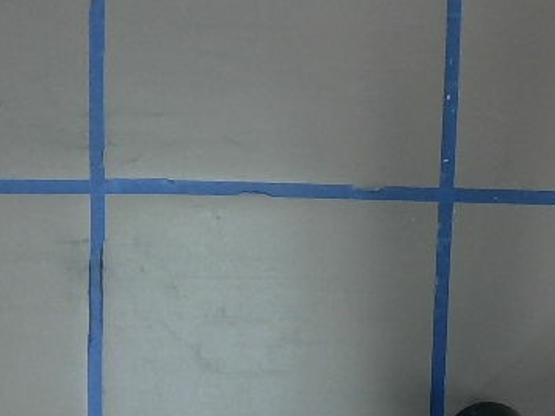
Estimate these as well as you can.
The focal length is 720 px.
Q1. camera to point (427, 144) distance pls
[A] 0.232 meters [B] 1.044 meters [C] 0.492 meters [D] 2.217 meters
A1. C

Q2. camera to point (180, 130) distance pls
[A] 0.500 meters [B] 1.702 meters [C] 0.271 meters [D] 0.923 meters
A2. A

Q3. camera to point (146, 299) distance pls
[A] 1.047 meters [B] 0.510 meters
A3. B

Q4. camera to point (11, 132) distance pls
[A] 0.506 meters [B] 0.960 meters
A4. A

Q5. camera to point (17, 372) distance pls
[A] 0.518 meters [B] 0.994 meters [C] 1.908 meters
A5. A

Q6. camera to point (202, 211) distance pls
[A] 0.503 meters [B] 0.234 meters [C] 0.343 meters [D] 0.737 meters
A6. A

